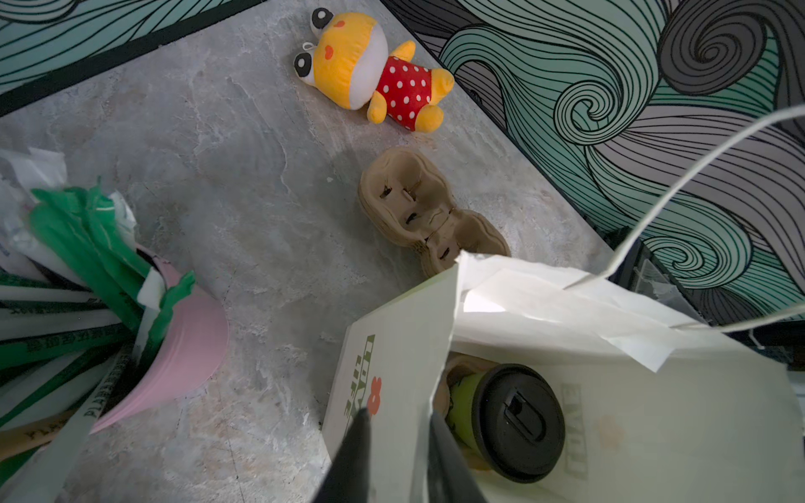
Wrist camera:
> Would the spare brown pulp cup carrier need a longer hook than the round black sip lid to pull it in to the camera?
Yes
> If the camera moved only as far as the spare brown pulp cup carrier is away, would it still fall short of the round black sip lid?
No
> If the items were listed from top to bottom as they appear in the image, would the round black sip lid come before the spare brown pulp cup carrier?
No
